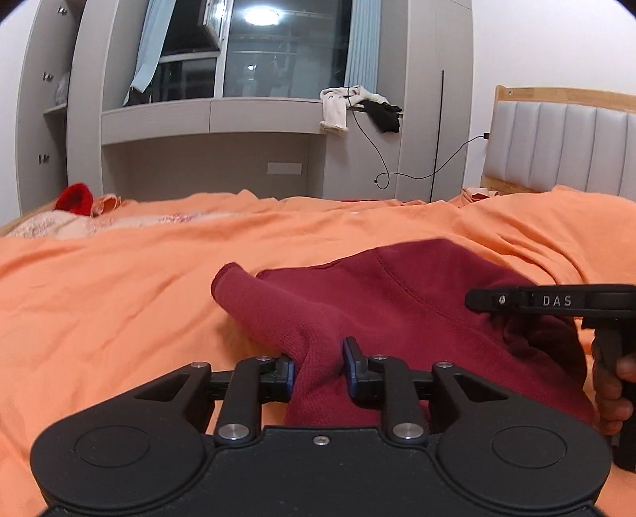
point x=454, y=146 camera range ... 69.0 inches
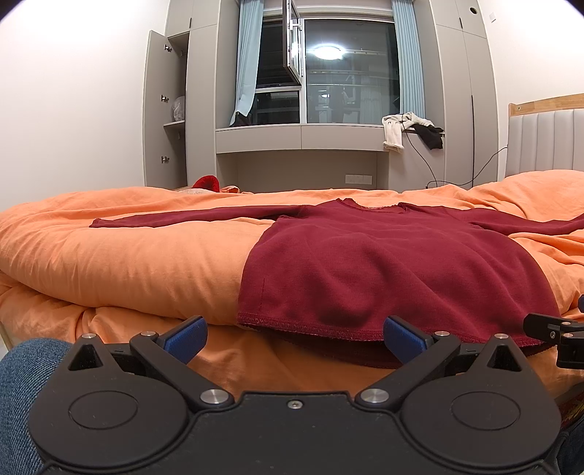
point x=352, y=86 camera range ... 98.5 inches
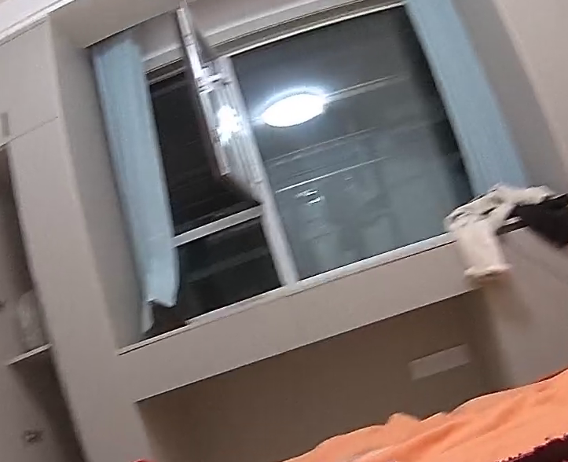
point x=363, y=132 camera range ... 122.2 inches
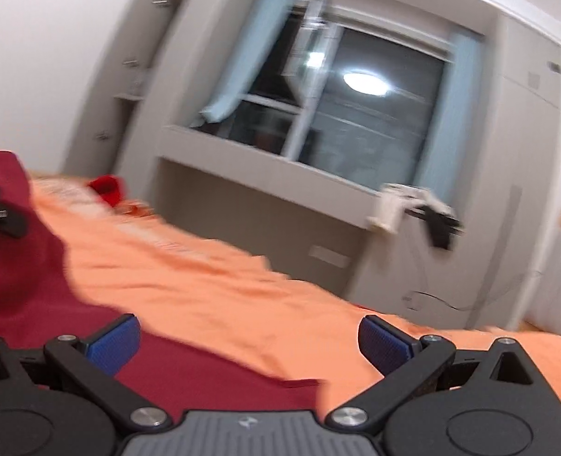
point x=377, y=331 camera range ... 4.7 inches
